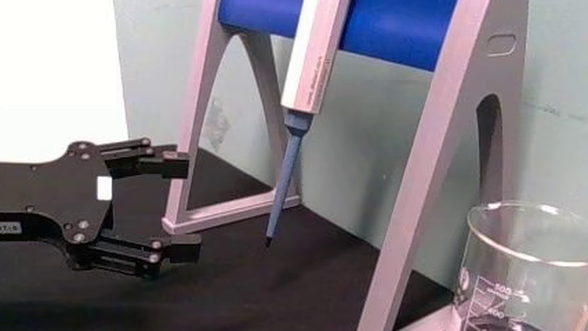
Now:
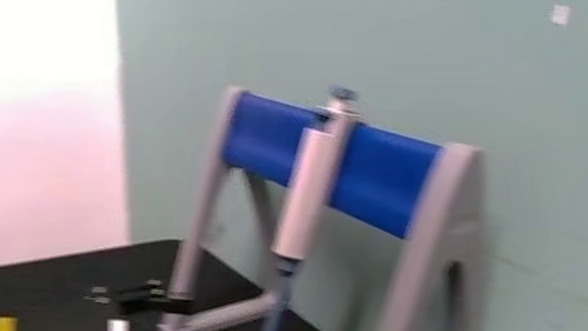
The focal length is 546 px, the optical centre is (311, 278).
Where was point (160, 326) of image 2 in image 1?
[163, 219]
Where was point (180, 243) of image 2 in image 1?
hidden
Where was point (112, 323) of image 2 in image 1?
[95, 180]
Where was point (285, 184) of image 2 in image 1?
[292, 34]
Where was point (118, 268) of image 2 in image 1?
hidden
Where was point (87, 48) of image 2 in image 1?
out of view
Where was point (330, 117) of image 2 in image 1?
out of view
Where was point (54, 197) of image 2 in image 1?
[47, 108]
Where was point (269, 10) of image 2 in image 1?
out of view
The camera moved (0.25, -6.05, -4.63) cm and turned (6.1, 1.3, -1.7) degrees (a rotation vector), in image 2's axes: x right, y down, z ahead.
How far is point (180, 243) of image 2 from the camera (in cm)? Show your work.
Same point in image 1: hidden, so can't triangulate
Depth: about 86.7 cm
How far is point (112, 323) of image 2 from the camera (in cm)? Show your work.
Same point in image 1: (95, 180)
Lens distortion: small
Corrected for the turn = (95, 180) rotated by (-6.1, -1.3, 1.7) degrees = (86, 232)
Disparity in y = 232 - 323 = -91 px
Pixels from centre = 232 - 278 = -46 px
Depth = (focal length * move down - pixels from centre * move ahead) / disparity = (546 * (-6.05) - (-46) * (-4.63)) / (-91) = (-3303.3 - 212.98) / (-91) = -3516.28 / (-91) = 38.6 cm
